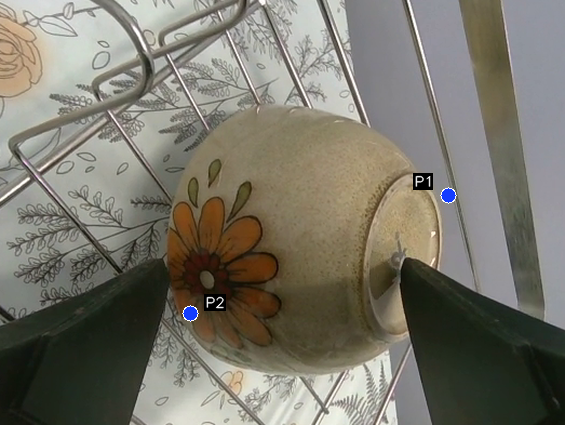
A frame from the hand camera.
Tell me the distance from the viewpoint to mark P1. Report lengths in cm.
31

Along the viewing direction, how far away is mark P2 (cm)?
14

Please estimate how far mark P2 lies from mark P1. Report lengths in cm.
23

